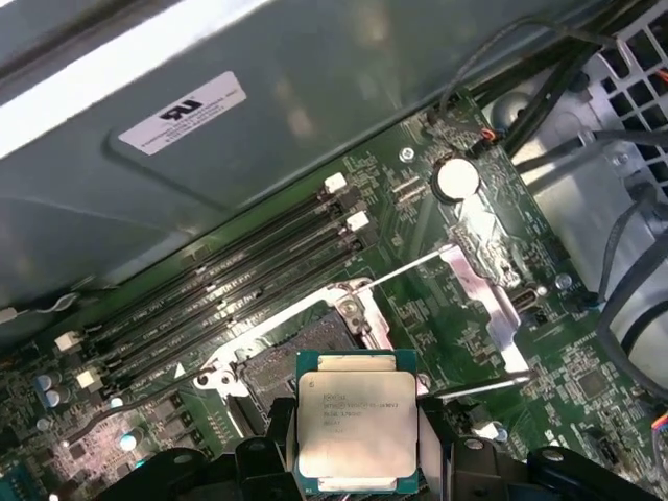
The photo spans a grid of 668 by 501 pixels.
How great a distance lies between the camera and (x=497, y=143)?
0.195 meters

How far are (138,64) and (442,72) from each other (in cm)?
15.0

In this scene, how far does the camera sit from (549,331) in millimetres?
207

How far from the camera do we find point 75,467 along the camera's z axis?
0.684ft

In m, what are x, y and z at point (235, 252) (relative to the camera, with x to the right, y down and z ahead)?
(-0.048, -0.002, 0.207)

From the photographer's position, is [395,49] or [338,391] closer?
[395,49]

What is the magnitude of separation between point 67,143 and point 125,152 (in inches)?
0.73

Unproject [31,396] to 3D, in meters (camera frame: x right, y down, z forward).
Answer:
(-0.154, 0.072, 0.210)

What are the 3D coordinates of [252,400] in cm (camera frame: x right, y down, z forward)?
(-3.9, 7.2, 20.4)

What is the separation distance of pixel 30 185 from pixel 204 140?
1.74 inches

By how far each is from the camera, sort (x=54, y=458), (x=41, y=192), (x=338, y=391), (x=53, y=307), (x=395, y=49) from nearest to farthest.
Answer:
(x=41, y=192) → (x=395, y=49) → (x=338, y=391) → (x=53, y=307) → (x=54, y=458)

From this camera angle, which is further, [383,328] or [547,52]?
[547,52]

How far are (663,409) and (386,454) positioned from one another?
0.147m

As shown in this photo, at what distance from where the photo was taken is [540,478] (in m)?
0.101

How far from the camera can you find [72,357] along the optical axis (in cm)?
19.3

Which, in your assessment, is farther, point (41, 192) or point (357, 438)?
point (357, 438)

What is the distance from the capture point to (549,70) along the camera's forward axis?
0.222 metres

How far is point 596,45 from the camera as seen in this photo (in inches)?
7.93

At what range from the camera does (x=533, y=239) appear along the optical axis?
20.8 centimetres

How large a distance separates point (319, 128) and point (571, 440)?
194 mm

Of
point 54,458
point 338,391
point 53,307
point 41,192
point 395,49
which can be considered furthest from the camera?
point 54,458

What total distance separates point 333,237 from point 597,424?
16.2cm

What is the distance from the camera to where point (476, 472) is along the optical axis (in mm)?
97
